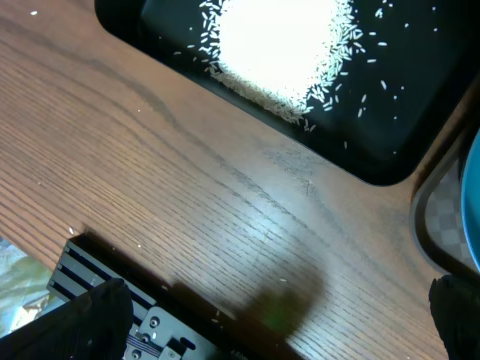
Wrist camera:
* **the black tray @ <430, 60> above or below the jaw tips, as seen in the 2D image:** above
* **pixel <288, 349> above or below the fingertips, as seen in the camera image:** below
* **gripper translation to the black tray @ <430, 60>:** right by 4.5 in, up by 1.8 in and forward by 7.3 in
